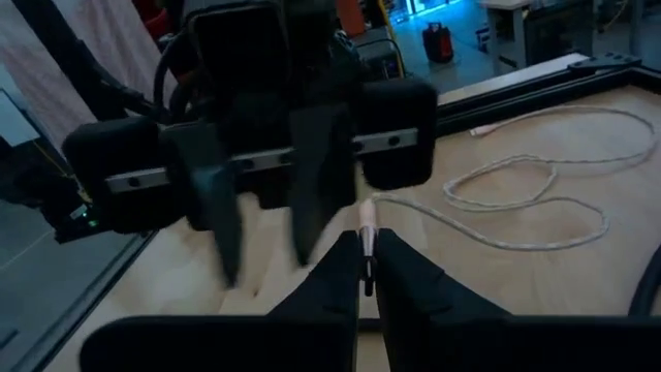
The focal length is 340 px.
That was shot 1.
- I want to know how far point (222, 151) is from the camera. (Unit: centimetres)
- 15.5 centimetres from the camera.
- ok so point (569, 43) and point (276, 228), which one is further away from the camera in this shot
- Point (569, 43).
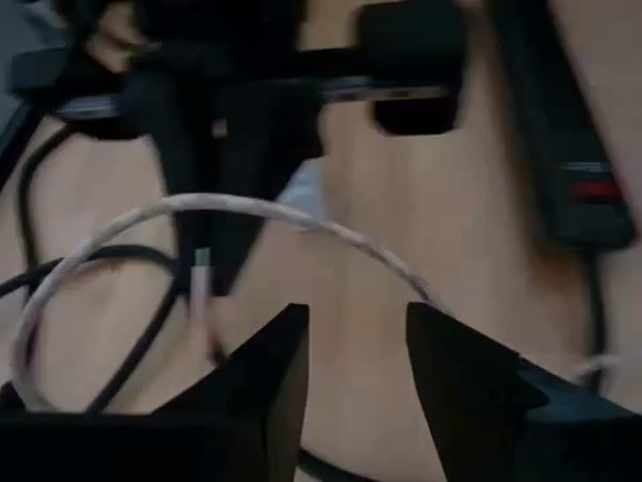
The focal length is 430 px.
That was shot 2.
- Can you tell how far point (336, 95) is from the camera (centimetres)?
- I'd say 16.9 centimetres.
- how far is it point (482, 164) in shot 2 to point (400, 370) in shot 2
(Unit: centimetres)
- 16.3 centimetres or so.
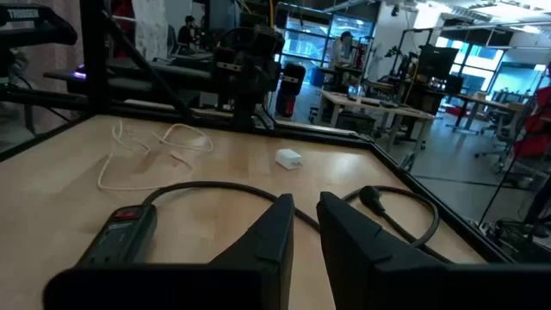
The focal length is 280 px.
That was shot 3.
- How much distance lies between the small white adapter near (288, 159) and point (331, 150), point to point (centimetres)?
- About 17.3 centimetres.
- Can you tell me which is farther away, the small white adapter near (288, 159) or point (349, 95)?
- Point (349, 95), by depth.
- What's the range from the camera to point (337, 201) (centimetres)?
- Somewhere near 9.6 centimetres.
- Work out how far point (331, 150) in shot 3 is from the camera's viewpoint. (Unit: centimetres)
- About 72.0 centimetres.
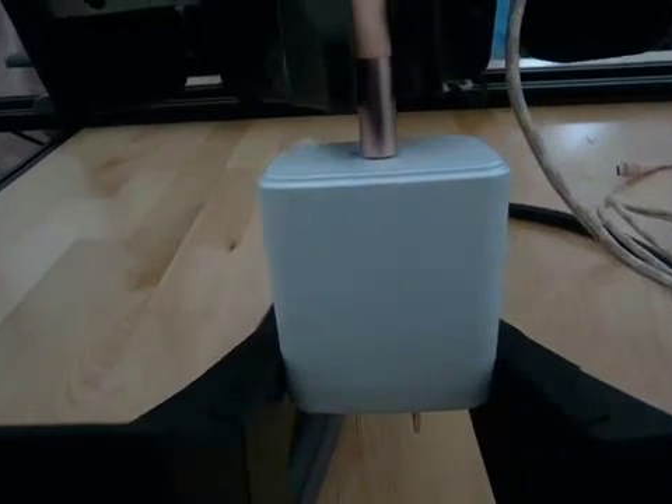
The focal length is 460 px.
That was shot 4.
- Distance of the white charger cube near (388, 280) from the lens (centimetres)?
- It's about 7.2 centimetres away.
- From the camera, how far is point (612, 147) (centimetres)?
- Roughly 37.5 centimetres from the viewpoint.
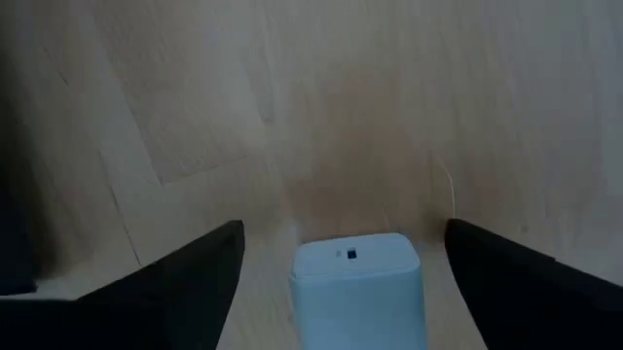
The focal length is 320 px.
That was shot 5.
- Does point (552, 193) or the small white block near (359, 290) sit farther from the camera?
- That would be point (552, 193).
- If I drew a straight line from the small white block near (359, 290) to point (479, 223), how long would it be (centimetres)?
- It's about 5.6 centimetres.
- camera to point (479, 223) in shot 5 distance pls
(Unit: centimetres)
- That's 11.2 centimetres.
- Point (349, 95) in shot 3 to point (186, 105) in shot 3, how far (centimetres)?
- The distance is about 282.5 centimetres.
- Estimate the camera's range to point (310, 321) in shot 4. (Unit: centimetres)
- Looks like 7.6 centimetres.
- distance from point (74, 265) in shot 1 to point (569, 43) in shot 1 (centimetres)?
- Looks like 408.0 centimetres.
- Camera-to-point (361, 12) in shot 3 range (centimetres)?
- Looks like 523.6 centimetres.
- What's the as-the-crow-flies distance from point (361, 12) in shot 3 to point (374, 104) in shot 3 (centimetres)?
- Roughly 321.4 centimetres in a straight line.
